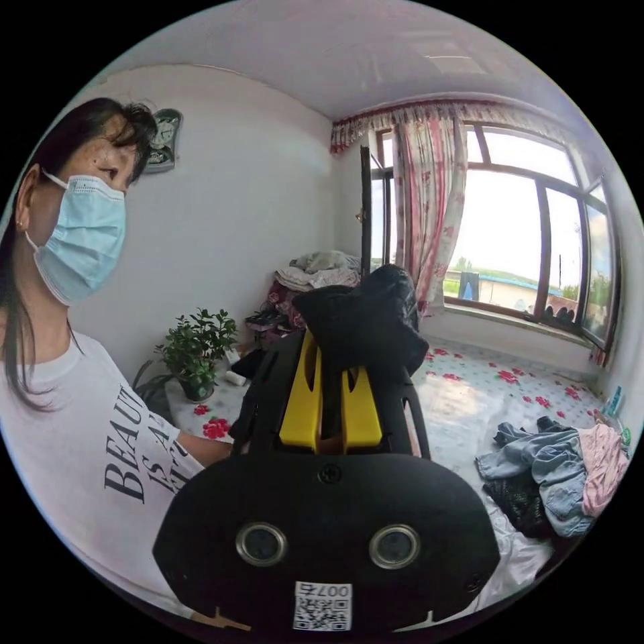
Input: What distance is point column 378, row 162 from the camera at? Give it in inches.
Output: Around 77.7 in
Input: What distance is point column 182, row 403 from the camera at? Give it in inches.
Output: Around 48.5 in
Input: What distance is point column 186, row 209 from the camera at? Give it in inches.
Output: Around 45.2 in
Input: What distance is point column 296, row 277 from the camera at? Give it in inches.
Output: Around 73.8 in
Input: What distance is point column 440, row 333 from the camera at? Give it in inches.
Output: Around 84.9 in
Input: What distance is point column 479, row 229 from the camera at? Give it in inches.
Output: Around 64.2 in
